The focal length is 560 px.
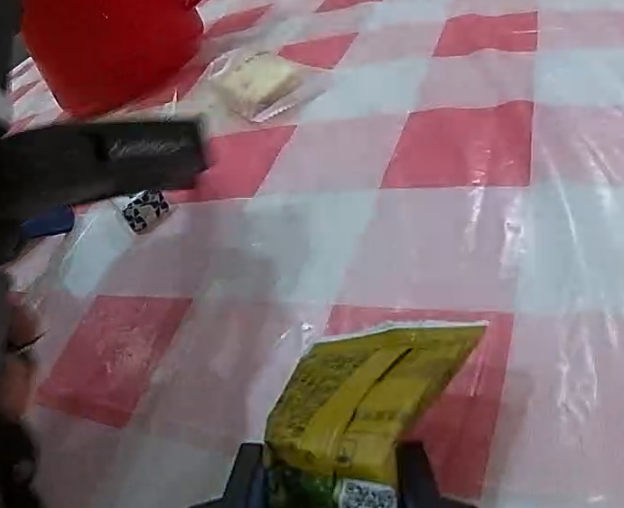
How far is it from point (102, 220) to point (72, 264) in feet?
0.10

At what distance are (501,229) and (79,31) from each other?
13.11 inches

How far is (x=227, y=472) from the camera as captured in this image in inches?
5.51

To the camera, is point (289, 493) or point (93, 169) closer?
point (289, 493)

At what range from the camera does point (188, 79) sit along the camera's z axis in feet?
1.24

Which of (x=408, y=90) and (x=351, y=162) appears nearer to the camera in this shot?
(x=351, y=162)

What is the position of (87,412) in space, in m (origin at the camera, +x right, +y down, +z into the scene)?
(-0.079, 0.053, 0.176)

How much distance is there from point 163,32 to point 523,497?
38.4cm

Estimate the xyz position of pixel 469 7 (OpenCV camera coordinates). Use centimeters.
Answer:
(9.4, -15.3, 30.9)

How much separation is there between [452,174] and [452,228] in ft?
0.10

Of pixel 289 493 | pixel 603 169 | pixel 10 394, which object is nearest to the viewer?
pixel 289 493

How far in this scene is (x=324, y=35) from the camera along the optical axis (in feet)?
1.14

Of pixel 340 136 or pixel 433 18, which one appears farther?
pixel 433 18

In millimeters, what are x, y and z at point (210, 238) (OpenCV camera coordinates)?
(-40, -7, 220)

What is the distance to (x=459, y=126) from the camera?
0.713ft

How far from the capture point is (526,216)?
0.552 ft

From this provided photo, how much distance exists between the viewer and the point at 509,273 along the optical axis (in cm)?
15.4

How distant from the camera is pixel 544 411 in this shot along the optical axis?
4.74 inches

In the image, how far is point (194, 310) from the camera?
0.631 feet

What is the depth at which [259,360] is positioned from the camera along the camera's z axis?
0.17 metres

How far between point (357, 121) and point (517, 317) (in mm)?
135

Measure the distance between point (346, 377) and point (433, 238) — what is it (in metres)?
0.07

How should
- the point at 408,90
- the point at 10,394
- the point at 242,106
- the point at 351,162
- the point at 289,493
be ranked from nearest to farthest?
the point at 289,493 → the point at 10,394 → the point at 351,162 → the point at 408,90 → the point at 242,106
